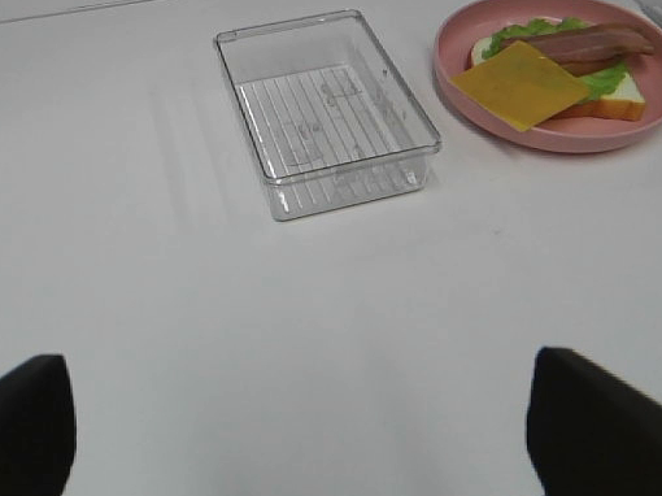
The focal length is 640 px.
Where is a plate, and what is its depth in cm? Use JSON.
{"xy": [661, 77], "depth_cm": 55.2}
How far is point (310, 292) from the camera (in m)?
0.43
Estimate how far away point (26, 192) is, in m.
0.50
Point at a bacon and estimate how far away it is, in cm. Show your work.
Location: (583, 51)
Opposite edges: (575, 30), (581, 74)
Size in the image = √((581 - 575)² + (74 - 30)²) = 44 px
Actual size ≈ 3.9 cm
Distance = focal length × actual size / size in the image = 640 × 3.9 / 44 = 56.7 cm
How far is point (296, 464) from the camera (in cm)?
35.7
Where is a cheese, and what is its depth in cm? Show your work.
Location: (519, 86)
Opposite edges: (498, 116), (542, 55)
Size in the image = √((542 - 498)² + (116 - 55)²) = 75 px
Actual size ≈ 6.4 cm
Distance = focal length × actual size / size in the image = 640 × 6.4 / 75 = 54.6 cm
